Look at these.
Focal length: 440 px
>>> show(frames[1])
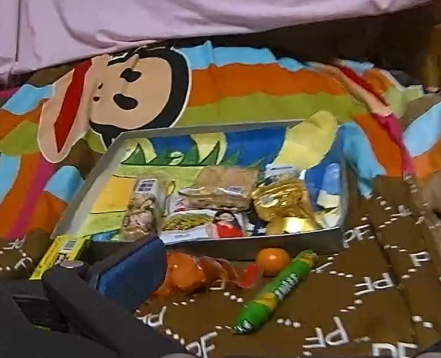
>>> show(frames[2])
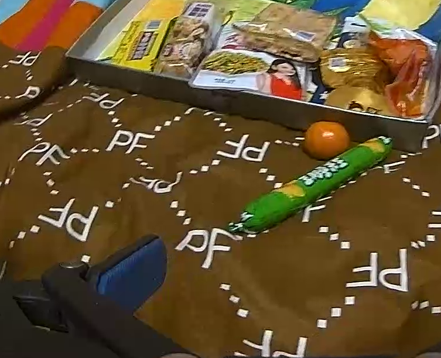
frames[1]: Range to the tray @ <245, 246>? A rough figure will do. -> approx. 44 cm
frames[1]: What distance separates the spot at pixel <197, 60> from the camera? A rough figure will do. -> approx. 80 cm
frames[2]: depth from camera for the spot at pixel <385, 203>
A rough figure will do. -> approx. 26 cm
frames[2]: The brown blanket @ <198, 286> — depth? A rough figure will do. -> approx. 23 cm
